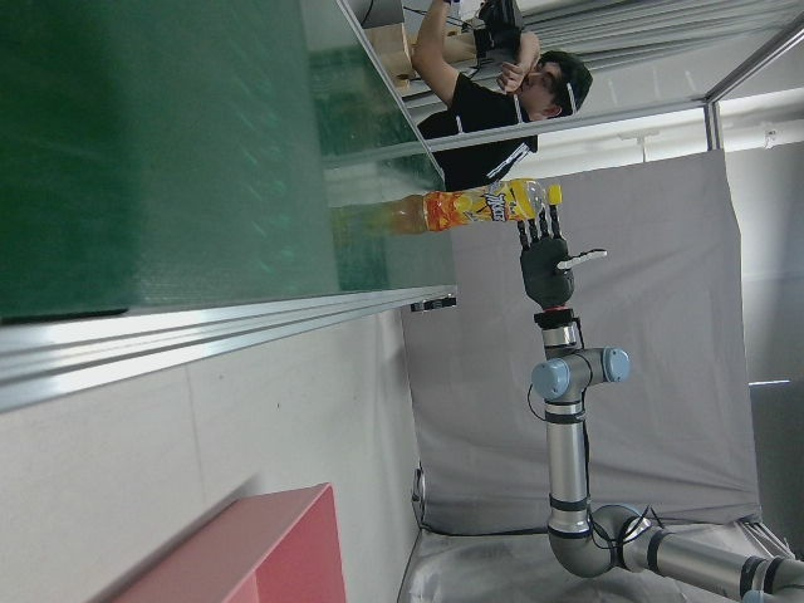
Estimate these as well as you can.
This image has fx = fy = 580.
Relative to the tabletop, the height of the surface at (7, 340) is 0 cm.
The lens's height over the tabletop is 11 cm.
